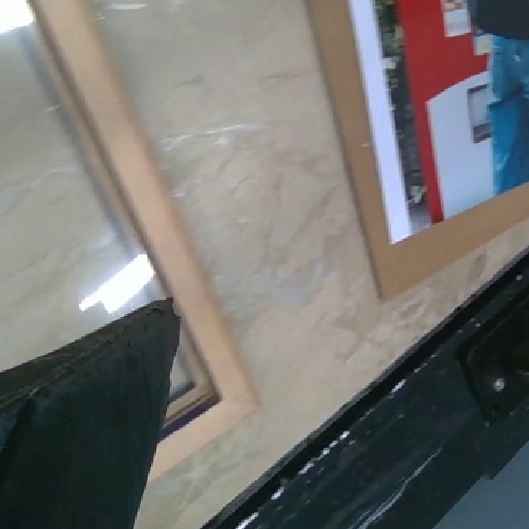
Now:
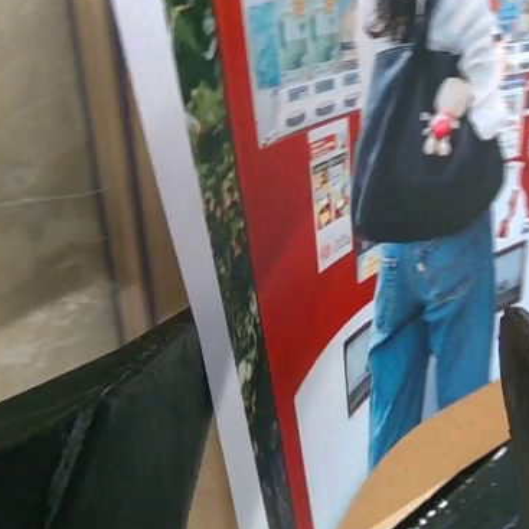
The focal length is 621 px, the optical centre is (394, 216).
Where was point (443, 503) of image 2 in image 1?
[345, 433]
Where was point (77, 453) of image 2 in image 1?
on the gripper
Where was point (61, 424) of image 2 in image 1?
on the gripper
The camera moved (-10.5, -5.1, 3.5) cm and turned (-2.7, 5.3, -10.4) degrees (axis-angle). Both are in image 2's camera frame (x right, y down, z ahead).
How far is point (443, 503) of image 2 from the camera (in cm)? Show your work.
In image 1: (345, 433)
Lens distortion: small
With the camera's turn undone = (345, 433) rotated by (2.7, -5.3, 10.4) degrees = (252, 386)
Parallax in x = 252 − 443 = -191 px
Pixels from centre = 252 − 394 = -142 px
Depth = (focal length × move right − pixels from centre × move ahead) ÷ parallax = (621 × (-10.5) − (-142) × 3.5) ÷ (-191) = (-6520.5 − (-497)) ÷ (-191) = -6023.5 ÷ (-191) = 31.5 cm
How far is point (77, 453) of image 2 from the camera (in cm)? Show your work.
In image 1: it moves with the camera, so can't triangulate
Depth ≈ 7.6 cm
